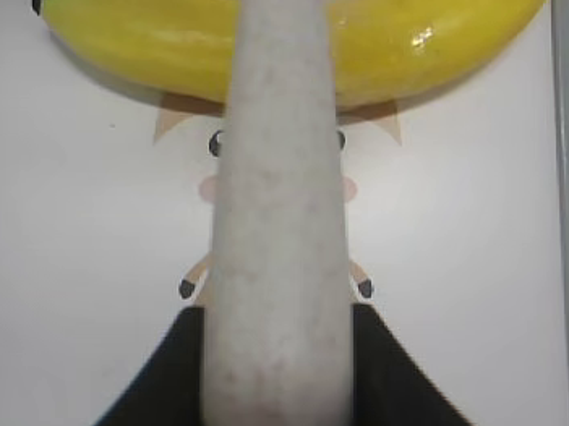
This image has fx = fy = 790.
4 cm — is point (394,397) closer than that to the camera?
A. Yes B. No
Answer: B
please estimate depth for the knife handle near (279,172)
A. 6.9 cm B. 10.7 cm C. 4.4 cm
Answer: B
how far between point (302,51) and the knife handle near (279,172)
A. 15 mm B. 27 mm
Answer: B
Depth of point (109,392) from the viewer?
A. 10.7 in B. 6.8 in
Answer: A
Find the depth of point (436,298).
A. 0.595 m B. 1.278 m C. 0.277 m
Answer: C
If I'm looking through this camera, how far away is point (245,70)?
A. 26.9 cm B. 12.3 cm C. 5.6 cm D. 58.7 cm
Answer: B
